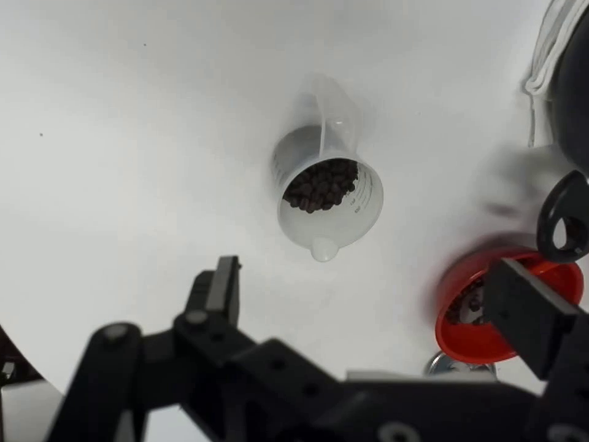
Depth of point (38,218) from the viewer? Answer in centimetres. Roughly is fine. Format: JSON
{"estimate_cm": 40}
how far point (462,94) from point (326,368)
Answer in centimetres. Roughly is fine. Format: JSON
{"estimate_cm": 36}
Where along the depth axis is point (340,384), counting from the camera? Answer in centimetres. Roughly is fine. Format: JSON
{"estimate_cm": 9}
